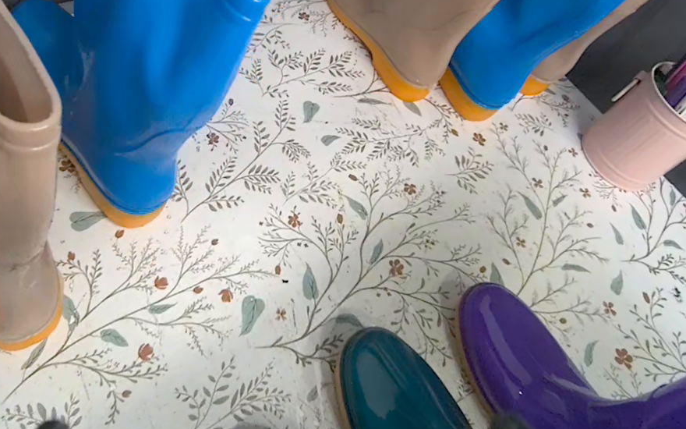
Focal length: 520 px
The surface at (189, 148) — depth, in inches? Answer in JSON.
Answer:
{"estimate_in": 19.6}
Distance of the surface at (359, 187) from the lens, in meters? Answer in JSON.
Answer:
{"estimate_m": 0.548}
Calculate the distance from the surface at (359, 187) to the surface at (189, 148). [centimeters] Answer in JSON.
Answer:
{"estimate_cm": 17.8}
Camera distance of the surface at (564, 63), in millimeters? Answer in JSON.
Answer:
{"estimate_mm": 663}
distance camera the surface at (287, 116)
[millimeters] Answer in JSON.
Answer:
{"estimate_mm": 556}
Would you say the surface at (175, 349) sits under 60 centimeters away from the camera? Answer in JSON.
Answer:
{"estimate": true}
